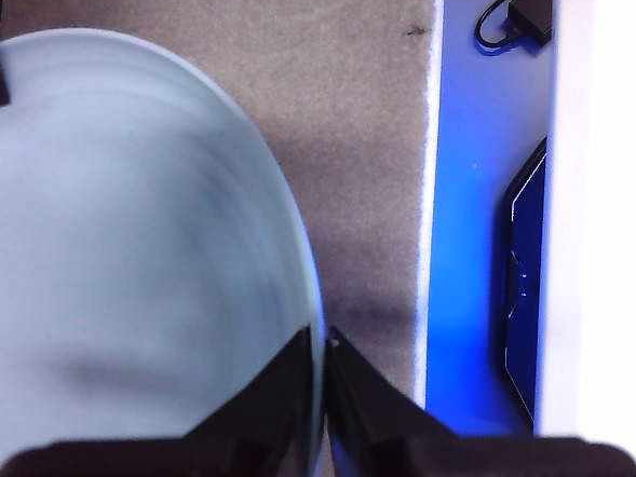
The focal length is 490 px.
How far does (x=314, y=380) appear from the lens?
0.118 meters

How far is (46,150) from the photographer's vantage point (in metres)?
0.190

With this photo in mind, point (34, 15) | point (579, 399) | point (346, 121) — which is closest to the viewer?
point (579, 399)

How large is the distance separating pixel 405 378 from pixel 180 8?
228mm

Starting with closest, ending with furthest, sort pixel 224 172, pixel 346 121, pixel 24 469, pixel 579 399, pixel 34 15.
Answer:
pixel 24 469, pixel 224 172, pixel 579 399, pixel 346 121, pixel 34 15

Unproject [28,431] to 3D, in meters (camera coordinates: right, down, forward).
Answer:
(-0.111, 0.074, 0.188)

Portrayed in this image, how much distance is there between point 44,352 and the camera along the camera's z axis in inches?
7.62

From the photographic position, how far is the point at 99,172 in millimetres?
189

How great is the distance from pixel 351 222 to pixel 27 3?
25.6 centimetres

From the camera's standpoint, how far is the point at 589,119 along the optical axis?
0.665 ft

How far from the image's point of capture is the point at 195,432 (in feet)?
0.267

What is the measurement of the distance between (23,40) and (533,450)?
0.198 metres

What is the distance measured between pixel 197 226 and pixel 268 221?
0.033 meters

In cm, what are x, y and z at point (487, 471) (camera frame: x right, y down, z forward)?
(1.8, 2.5, 5.2)

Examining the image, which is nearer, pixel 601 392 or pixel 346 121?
pixel 601 392

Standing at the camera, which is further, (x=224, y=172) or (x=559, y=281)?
(x=559, y=281)

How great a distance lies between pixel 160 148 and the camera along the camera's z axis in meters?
0.183

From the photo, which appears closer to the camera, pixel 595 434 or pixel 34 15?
pixel 595 434

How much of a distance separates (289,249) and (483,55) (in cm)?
99.7

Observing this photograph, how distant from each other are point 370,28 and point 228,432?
210mm

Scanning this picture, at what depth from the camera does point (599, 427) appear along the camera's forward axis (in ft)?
0.639

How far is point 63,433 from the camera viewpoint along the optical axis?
18.8cm

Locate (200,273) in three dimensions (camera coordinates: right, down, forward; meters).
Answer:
(-0.044, 0.013, 0.182)
